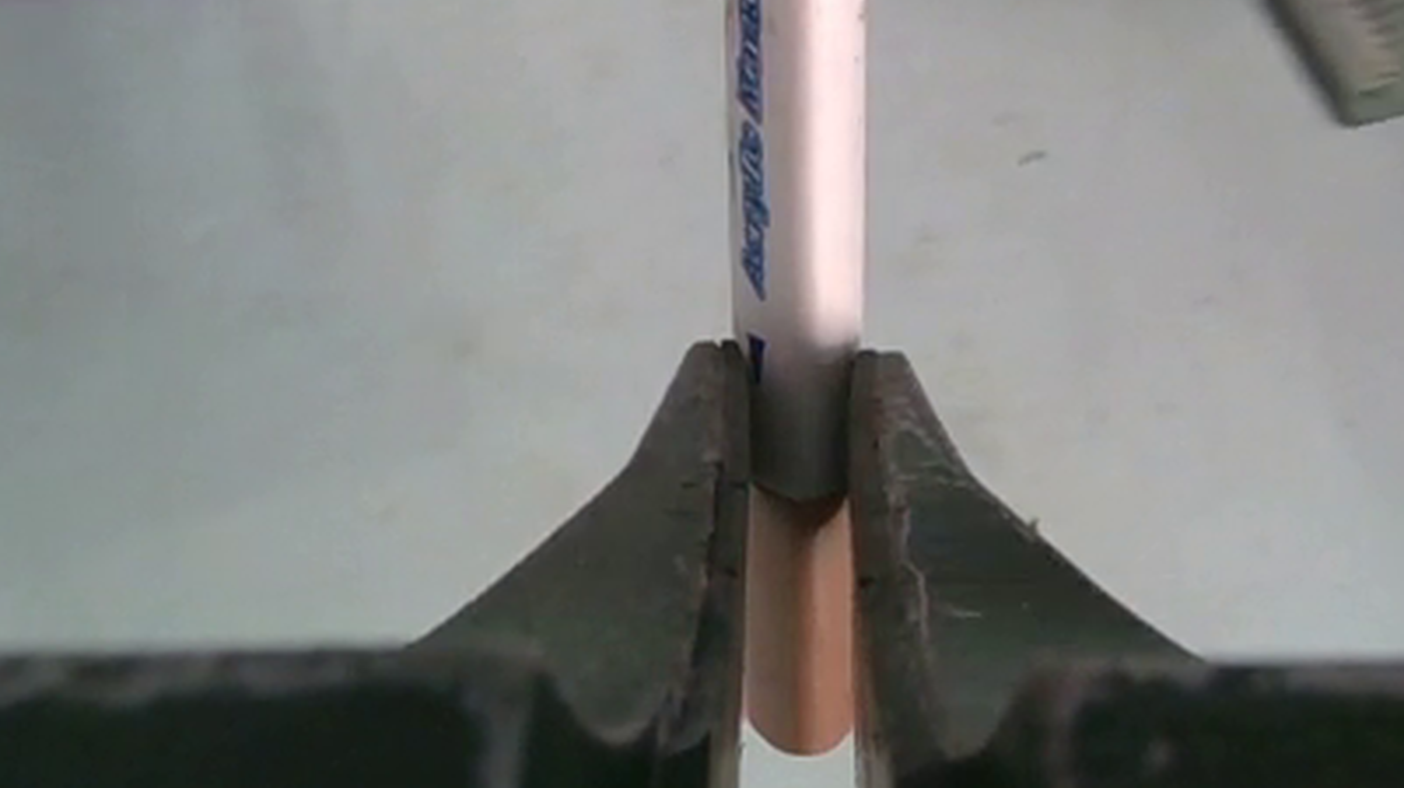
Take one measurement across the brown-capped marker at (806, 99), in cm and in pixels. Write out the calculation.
Physical size: about 1.2 cm
Endpoints: (726, 99), (863, 99)
Size in the image = 863 - 726 = 137 px
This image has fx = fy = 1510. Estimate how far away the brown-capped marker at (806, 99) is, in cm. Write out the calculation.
Distance from the camera = focal length * physical size / size in the image = 1510 * 1.2 / 137 = 13.2 cm
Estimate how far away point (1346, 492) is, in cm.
38.8
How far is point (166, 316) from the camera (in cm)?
20.1
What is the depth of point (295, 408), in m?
0.210
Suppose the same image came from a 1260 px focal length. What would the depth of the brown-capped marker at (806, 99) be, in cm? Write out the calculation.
Distance from the camera = focal length * physical size / size in the image = 1260 * 1.2 / 137 = 11.0 cm
